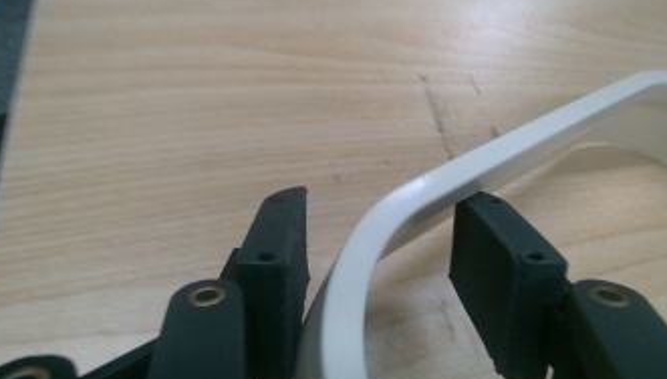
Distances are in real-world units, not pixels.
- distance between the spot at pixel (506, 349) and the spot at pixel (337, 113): 11 cm
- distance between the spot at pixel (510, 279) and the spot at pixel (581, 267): 8 cm
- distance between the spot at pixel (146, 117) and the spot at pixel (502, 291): 13 cm
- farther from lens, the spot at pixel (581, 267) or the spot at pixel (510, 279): the spot at pixel (581, 267)
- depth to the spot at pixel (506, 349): 7 cm
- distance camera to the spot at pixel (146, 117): 15 cm
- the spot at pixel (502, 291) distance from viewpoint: 8 cm
